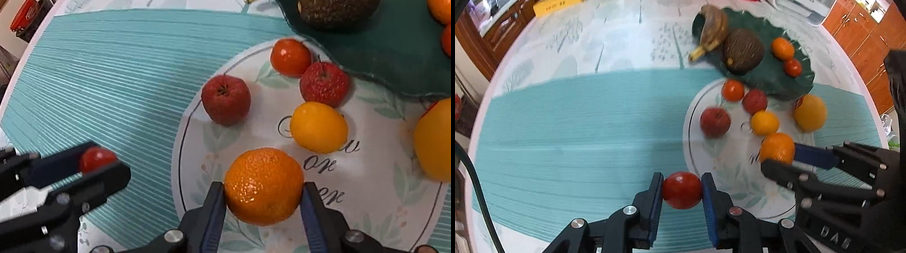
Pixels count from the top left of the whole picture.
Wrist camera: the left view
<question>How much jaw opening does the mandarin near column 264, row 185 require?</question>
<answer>around 3.8 centimetres</answer>
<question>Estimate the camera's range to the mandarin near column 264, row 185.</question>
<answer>around 10.8 centimetres</answer>
